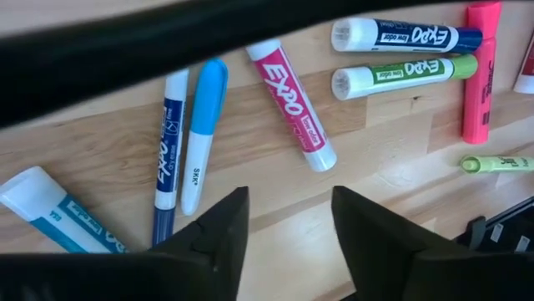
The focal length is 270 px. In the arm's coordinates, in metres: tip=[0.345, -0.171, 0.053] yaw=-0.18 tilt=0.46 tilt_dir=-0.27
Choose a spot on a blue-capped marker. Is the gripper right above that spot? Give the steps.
Blue-capped marker: pixel (210, 94)
Where the gripper would land: (239, 150)
Error right in the picture ≈ -0.018 m
Error up in the picture ≈ 0.035 m
Picture right, in the arm's axes = (cos(yaw), sin(yaw)) = (cos(-0.18), sin(-0.18)) = (0.984, -0.179)
Picture up, in the arm's axes = (-sin(yaw), cos(yaw)) = (0.179, 0.984)
Move = error right × picture right + error up × picture up = -0.018 × (0.984, -0.179) + 0.035 × (0.179, 0.984) = (-0.011, 0.038) m
Goal = tip + move = (0.345, -0.171) + (-0.011, 0.038) = (0.334, -0.133) m
Distance to move = √((-0.011)² + 0.038²) = 0.040 m
Lined up (within 0.02 m)? 0.040 ≥ 0.02, so no
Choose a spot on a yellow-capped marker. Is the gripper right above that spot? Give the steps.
Yellow-capped marker: pixel (477, 164)
Where the gripper would land: (239, 150)
Error right in the picture ≈ 0.234 m
Error up in the picture ≈ -0.049 m
Picture right, in the arm's axes = (cos(yaw), sin(yaw)) = (cos(-0.18), sin(-0.18)) = (0.984, -0.179)
Picture up, in the arm's axes = (-sin(yaw), cos(yaw)) = (0.179, 0.984)
Move = error right × picture right + error up × picture up = 0.234 × (0.984, -0.179) + (-0.049) × (0.179, 0.984) = (0.221, -0.090) m
Goal = tip + move = (0.345, -0.171) + (0.221, -0.090) = (0.566, -0.261) m
Distance to move = √(0.221² + (-0.090)²) = 0.239 m
Lined up (within 0.02 m)? 0.239 ≥ 0.02, so no
